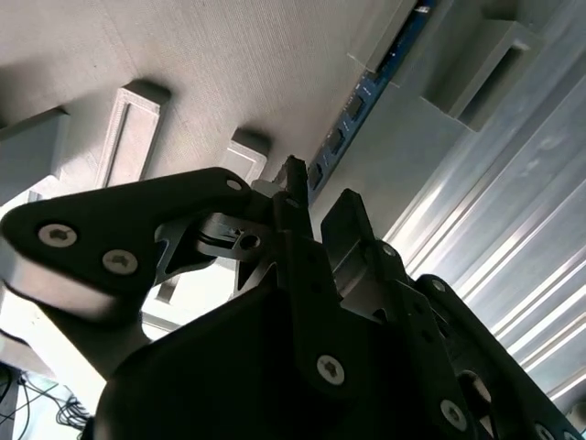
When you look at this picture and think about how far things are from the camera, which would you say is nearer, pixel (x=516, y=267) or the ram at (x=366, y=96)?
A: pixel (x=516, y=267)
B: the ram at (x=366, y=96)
B: the ram at (x=366, y=96)
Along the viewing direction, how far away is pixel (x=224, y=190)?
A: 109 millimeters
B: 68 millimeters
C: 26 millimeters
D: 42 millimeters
A: 109 millimeters
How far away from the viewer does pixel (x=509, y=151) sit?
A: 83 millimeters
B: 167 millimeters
B: 167 millimeters
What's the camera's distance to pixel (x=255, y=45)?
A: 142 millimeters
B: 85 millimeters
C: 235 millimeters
A: 142 millimeters
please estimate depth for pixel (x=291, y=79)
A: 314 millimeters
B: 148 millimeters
B: 148 millimeters
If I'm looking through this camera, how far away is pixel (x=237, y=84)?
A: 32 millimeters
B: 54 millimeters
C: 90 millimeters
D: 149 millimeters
D: 149 millimeters
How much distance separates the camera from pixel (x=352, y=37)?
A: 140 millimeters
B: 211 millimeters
A: 140 millimeters
